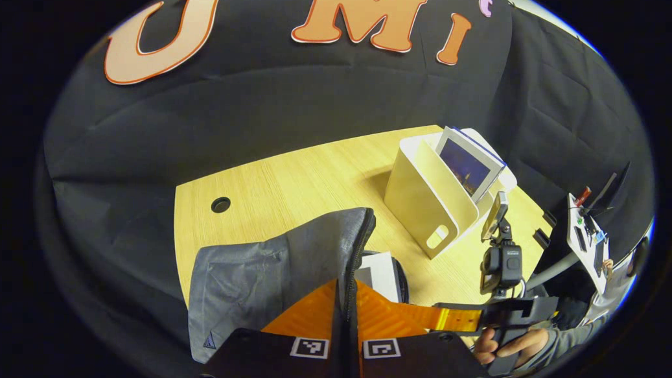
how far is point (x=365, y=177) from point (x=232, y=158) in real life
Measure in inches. Roughly 16.1 in.
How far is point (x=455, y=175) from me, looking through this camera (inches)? Somewhere near 18.1 in.
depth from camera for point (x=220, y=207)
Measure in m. I'd say 0.486 m.
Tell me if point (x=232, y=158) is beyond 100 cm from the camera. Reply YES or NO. NO
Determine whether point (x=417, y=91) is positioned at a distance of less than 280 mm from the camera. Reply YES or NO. NO
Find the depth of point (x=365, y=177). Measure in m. I'd say 0.612 m.
